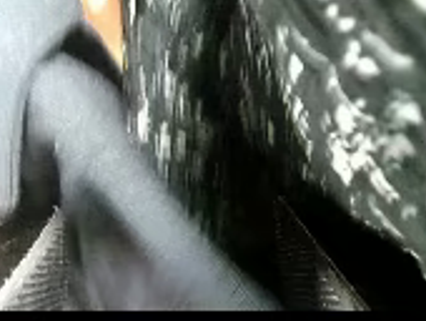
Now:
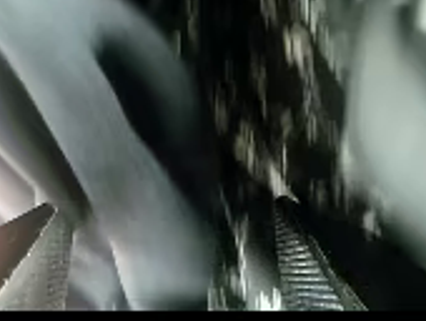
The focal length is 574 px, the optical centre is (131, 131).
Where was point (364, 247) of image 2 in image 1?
on the gripper
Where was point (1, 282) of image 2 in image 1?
on the gripper
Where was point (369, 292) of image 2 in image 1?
on the gripper
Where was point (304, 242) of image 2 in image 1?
on the gripper
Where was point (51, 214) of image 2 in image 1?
on the gripper
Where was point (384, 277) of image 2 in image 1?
on the gripper
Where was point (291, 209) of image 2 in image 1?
on the gripper
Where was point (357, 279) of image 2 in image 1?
on the gripper
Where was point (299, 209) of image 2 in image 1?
on the gripper
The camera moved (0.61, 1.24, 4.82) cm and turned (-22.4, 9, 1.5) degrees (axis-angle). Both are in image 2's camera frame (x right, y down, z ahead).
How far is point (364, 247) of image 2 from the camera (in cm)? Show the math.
In image 1: it moves with the camera, so can't triangulate
Depth by eye ~ 12.9 cm
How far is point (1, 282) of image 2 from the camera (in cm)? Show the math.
In image 1: it moves with the camera, so can't triangulate
Depth by eye ~ 11.8 cm
